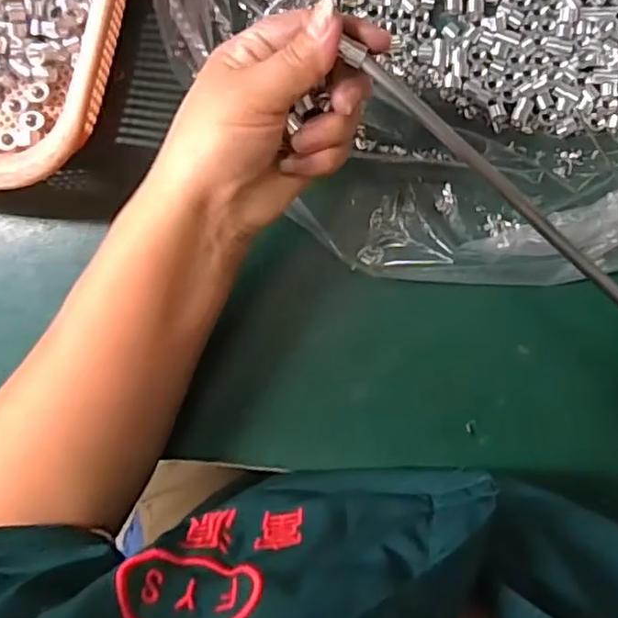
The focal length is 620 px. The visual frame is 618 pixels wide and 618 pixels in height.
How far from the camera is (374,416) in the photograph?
39.0 cm

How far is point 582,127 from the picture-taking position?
0.36 meters

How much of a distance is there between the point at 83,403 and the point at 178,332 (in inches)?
1.95

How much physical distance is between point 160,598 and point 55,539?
104 millimetres

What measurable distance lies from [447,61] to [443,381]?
20.0 centimetres

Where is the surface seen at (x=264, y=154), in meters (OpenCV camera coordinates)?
(-0.019, -0.073, 0.283)

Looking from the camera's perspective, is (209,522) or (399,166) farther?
(399,166)

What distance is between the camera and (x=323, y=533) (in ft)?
0.85

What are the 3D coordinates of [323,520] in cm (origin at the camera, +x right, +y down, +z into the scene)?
(0.9, 7.7, 26.4)

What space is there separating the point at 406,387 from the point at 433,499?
0.11m

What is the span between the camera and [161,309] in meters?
0.32

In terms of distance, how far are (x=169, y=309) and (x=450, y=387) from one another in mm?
175

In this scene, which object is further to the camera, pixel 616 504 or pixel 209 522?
pixel 616 504

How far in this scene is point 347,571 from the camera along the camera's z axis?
0.24m

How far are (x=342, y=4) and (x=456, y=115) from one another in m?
0.10

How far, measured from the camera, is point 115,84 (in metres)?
0.38

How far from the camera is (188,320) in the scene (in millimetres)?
325

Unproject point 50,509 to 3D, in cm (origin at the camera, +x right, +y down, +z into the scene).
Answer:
(-11.0, 8.2, 32.1)

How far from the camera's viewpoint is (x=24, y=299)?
0.40 m

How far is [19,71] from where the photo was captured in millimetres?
372
